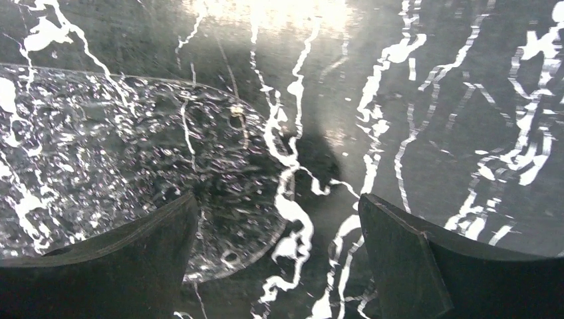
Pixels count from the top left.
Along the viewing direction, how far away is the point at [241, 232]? It's roughly 17.2 centimeters from the lens.
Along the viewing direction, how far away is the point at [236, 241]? It's roughly 17.3 centimeters from the lens.
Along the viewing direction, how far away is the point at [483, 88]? It's roughly 16.3 centimeters from the lens.
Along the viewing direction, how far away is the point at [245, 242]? It's roughly 17.5 centimeters from the lens.
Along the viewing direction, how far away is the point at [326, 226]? It's roughly 18.0 centimeters from the lens.
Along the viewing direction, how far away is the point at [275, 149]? It's roughly 15.7 centimeters from the lens.
